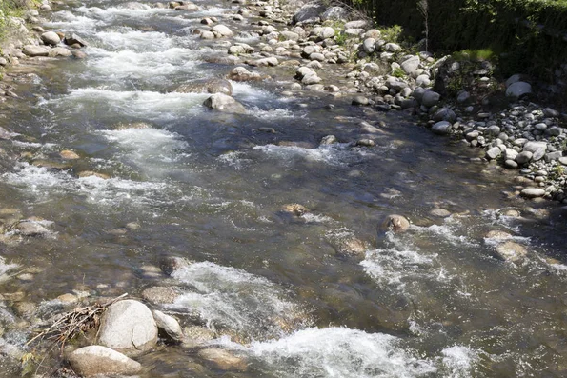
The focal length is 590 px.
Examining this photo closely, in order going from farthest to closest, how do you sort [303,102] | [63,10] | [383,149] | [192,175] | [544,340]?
1. [63,10]
2. [303,102]
3. [383,149]
4. [192,175]
5. [544,340]

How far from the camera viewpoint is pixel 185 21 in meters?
19.4

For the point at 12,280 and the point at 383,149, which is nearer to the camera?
the point at 12,280

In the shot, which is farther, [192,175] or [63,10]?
[63,10]

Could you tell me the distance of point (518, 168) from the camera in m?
10.5

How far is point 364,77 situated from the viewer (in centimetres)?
1491

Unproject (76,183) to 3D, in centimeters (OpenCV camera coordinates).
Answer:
(-299, -8, 856)

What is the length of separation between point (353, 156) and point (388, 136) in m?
1.37

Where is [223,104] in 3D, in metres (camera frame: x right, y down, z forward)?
(-1.25, -1.77, 12.35)

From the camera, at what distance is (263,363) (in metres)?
5.37

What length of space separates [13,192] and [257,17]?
14.7 metres

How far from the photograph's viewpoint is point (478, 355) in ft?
19.0

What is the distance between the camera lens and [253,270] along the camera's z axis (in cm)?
689

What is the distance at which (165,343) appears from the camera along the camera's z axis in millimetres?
5446

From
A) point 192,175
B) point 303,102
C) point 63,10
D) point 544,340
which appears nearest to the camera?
point 544,340

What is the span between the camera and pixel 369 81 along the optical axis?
14.6 meters

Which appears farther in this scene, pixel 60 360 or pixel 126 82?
pixel 126 82

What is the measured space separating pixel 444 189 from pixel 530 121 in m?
2.72

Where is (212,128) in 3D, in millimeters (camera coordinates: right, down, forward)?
(-1369, -1168, 11342)

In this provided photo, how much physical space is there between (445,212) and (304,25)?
40.1 feet

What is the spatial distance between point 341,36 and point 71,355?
1415 cm

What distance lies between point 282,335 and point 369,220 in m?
3.00

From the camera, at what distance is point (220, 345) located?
219 inches
